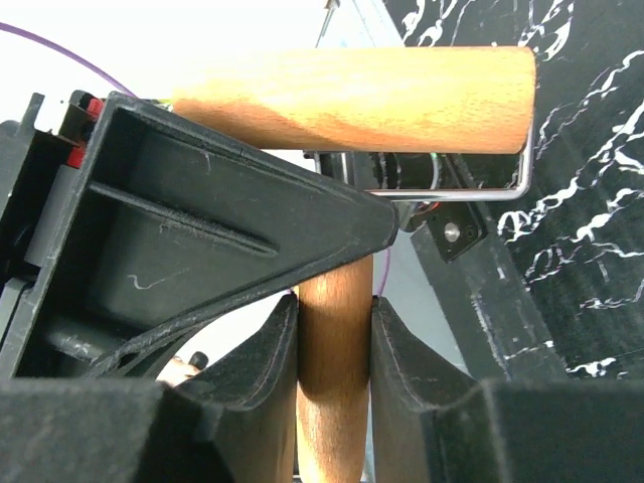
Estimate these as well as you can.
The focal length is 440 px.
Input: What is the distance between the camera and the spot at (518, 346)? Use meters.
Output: 0.397 m
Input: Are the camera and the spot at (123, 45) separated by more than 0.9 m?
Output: No
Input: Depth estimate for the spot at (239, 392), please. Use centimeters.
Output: 6.9 cm
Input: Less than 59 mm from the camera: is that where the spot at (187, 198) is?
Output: No
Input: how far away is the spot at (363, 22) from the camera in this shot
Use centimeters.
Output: 55.9 cm
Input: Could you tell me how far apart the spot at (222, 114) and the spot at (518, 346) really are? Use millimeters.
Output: 374 mm
